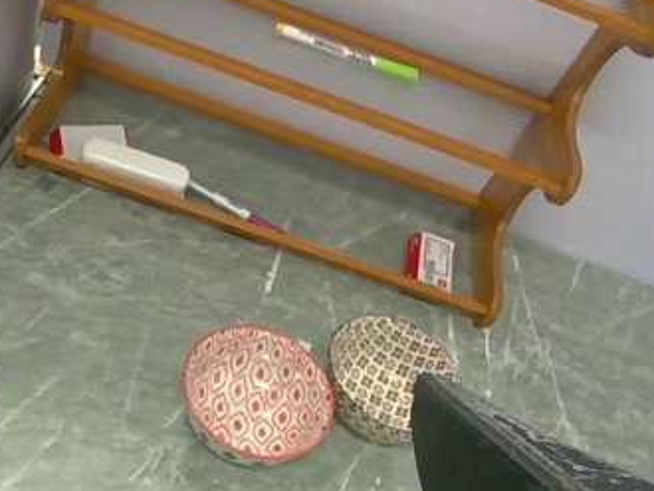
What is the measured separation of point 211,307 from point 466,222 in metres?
0.345

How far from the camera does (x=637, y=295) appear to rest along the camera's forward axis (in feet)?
3.073

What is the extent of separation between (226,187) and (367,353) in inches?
9.70

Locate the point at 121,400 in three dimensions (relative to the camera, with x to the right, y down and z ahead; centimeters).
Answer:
(-16.0, 12.2, 58.7)

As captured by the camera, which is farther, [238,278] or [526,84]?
[526,84]

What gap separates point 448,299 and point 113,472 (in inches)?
14.78

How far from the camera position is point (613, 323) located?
885 millimetres

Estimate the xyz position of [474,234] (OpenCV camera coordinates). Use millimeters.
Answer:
(159, -11, 889)

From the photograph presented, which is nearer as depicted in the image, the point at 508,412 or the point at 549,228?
the point at 508,412

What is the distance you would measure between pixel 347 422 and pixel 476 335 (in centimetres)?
20.5

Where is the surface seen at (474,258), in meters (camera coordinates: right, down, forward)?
(0.154, 0.015, 0.861)

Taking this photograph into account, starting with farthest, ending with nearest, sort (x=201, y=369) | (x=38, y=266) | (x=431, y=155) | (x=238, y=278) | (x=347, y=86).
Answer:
(x=431, y=155) → (x=347, y=86) → (x=238, y=278) → (x=38, y=266) → (x=201, y=369)

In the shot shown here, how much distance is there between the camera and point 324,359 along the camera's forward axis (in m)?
0.693

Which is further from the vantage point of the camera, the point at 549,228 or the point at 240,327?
the point at 549,228

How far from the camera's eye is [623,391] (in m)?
0.815

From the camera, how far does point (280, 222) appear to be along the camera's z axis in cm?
79.4

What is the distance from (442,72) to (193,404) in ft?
1.390

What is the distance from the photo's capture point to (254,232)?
0.751 meters

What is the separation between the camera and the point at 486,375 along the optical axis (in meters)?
0.758

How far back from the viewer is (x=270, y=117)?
34.51 inches

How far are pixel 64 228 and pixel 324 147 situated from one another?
12.63 inches

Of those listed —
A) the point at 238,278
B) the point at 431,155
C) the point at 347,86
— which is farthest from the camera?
the point at 431,155

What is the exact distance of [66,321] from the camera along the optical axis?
61.7 centimetres
